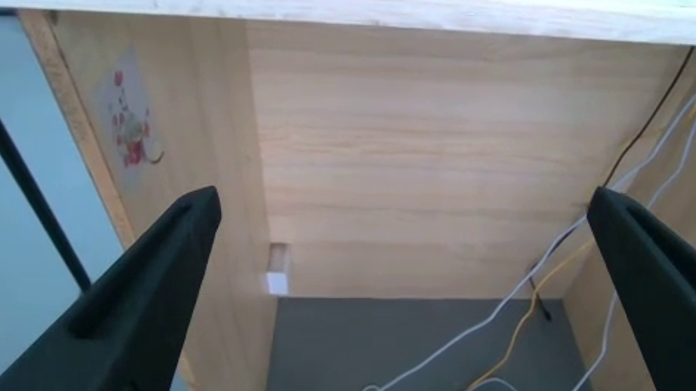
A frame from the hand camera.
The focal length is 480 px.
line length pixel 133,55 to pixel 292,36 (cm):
47
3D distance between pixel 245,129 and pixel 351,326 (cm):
60
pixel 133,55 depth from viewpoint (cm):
33
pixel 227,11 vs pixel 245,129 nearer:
pixel 227,11
